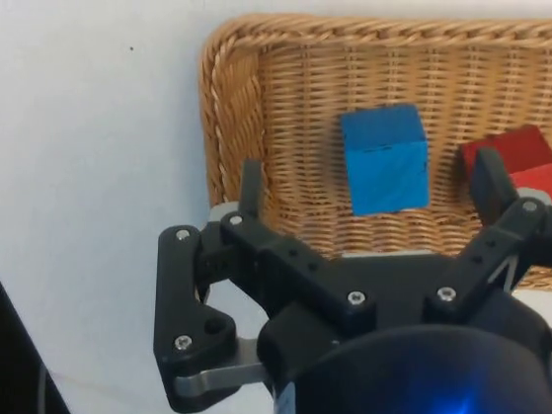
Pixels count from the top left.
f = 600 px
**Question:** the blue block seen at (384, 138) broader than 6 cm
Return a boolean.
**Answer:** false

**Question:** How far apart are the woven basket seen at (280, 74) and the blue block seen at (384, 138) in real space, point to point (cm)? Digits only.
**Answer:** 8.1

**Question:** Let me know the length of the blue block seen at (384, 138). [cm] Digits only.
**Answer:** 6.7

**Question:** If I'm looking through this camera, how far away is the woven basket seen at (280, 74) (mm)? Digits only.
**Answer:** 390

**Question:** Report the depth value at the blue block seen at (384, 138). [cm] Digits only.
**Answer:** 36.8

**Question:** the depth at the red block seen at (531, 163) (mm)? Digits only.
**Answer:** 377

